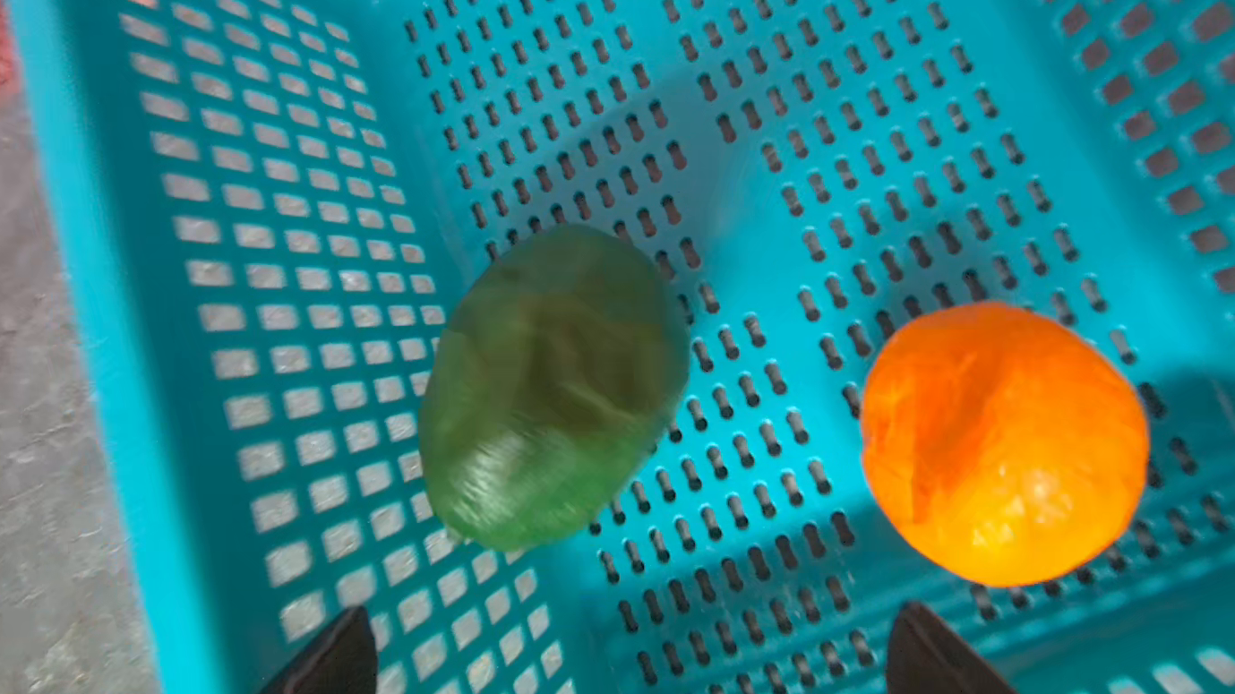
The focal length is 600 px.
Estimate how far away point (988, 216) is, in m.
0.18
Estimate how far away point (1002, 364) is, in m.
0.13
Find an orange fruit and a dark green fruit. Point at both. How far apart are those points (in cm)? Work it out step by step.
Orange fruit: pixel (1000, 417), depth ≈ 12.9 cm
Dark green fruit: pixel (558, 376), depth ≈ 13.8 cm
Difference across the image ≈ 9.6 cm
Depth difference = 13.8 - 12.9 = 0.9 cm
Total distance = √(difference across the image² + depth difference²) = √(9.6² + 0.9²) = 9.6 cm
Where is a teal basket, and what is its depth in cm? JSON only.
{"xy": [916, 48], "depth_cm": 18.9}
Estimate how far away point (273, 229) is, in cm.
15.8
